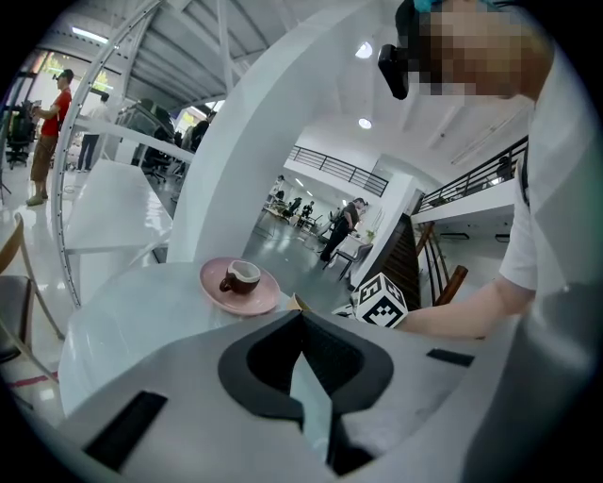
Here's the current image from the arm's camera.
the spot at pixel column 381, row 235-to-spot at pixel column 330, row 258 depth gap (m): 0.7
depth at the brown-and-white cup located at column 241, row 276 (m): 0.4
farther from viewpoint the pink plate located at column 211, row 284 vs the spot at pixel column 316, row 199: spot at pixel column 316, row 199
